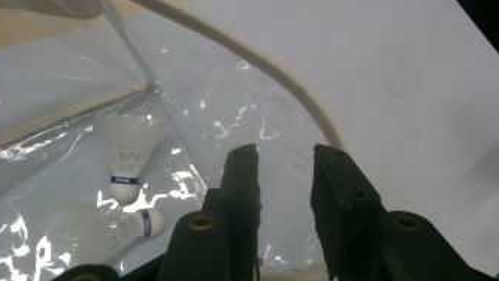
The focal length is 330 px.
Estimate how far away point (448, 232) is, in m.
0.410
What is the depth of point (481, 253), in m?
0.413
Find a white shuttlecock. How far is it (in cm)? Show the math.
Position in the image: (133, 133)
Opposite edges: (131, 115), (131, 201)
Apparent size = 201 - 115 = 86 px
Real size: about 8.7 cm
Distance = focal length * real size / apparent size = 330 * 8.7 / 86 = 33.4 cm
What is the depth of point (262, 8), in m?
0.436
